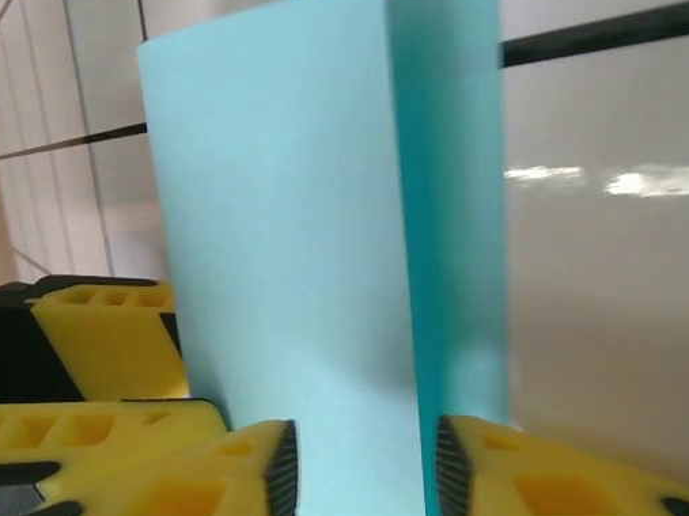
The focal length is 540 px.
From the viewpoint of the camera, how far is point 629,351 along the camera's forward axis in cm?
7.6

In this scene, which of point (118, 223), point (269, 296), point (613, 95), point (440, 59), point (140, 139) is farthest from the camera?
point (118, 223)

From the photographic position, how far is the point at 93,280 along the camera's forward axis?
0.186 meters

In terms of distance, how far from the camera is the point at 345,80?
0.297ft

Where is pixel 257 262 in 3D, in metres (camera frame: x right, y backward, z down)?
(-0.018, -0.114, 0.001)

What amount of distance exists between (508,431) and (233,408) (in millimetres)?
73

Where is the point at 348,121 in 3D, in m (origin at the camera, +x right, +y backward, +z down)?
(0.001, -0.092, -0.024)

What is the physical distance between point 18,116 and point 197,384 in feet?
1.279

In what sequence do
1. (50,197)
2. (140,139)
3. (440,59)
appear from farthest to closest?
1. (50,197)
2. (140,139)
3. (440,59)

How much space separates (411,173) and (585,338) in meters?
0.043

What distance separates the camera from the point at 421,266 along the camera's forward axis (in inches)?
4.15

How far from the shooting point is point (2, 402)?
0.170m

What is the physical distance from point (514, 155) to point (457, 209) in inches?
0.60

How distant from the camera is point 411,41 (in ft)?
0.314

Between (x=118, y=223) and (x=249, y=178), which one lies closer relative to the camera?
(x=249, y=178)

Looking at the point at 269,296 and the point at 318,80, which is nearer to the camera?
the point at 318,80

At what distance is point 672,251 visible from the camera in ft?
0.225

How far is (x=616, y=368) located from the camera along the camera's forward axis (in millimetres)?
78

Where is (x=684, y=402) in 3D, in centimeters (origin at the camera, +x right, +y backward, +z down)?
(4.6, -7.1, 2.0)

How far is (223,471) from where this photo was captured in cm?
7.2

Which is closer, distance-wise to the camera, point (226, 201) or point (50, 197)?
point (226, 201)

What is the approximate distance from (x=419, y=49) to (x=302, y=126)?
0.99 inches
